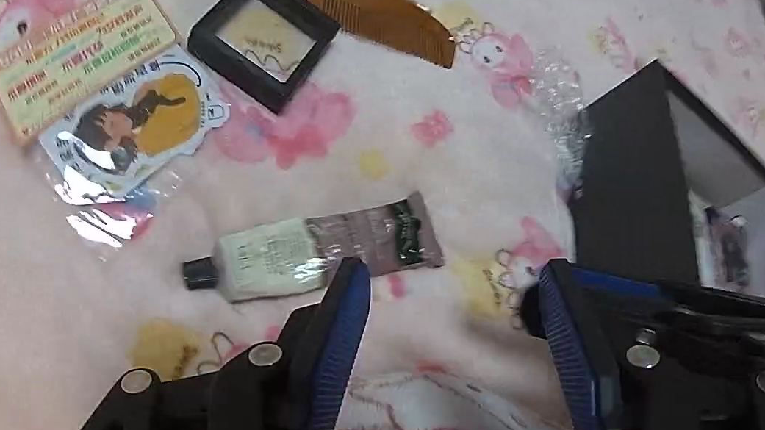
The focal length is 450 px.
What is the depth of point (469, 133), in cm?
30.9
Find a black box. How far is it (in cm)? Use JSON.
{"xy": [631, 161], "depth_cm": 32.6}
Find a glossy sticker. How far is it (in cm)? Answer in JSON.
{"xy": [124, 124], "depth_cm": 17.4}
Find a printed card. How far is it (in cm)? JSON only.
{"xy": [80, 43], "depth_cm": 16.7}
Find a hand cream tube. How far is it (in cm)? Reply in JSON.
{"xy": [315, 249], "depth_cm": 21.5}
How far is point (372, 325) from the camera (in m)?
0.216
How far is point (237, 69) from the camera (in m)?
0.217
